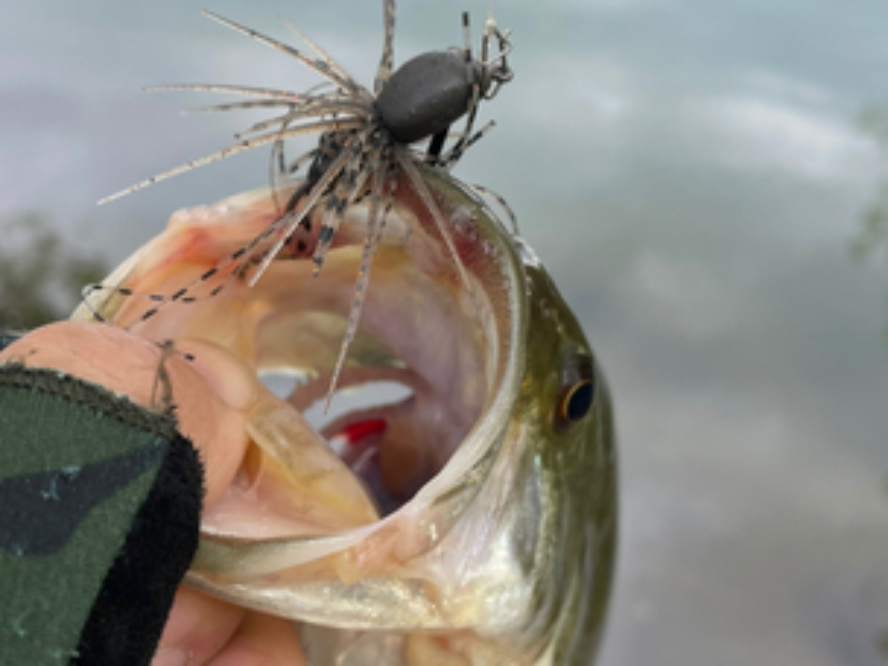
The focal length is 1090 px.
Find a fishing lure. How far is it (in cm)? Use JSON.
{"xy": [349, 147], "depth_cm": 14.8}
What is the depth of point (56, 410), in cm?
12.7
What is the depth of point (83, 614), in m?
0.123
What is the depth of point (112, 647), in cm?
12.6
